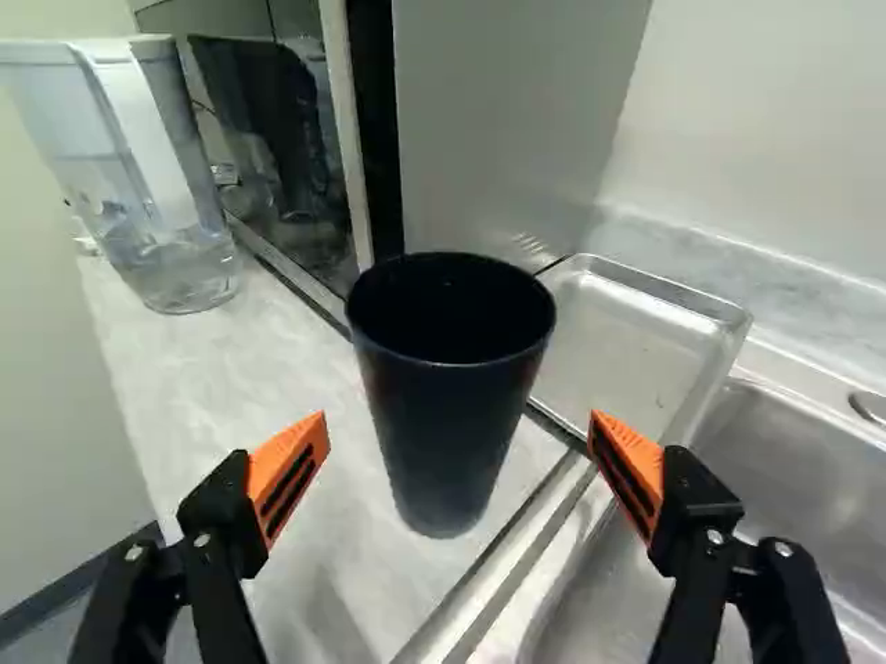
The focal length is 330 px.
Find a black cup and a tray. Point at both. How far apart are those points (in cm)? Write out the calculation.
Black cup: pixel (450, 328), depth ≈ 19.2 cm
Tray: pixel (644, 346), depth ≈ 37.2 cm
Offset across the image ≈ 21.8 cm
Depth offset = 37.2 − 19.2 = 18.0 cm
Total distance = √(offset across the image² + depth offset²) = √(21.8² + 18.0²) = 28.3 cm
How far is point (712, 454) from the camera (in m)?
0.385
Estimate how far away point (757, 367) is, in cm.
35.8
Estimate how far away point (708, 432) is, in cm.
37.7
